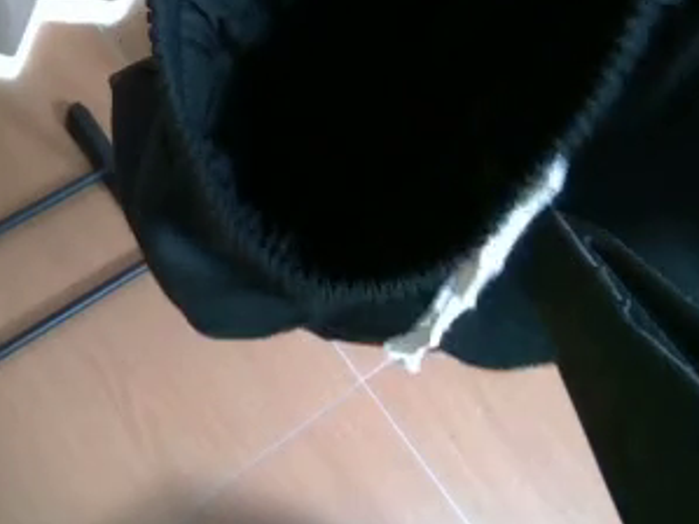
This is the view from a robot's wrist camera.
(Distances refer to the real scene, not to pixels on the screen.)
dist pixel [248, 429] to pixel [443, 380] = 0.32 m.
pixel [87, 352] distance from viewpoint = 1.08 m.
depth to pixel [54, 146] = 1.19 m.
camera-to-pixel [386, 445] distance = 1.17 m.
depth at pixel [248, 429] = 1.12 m.
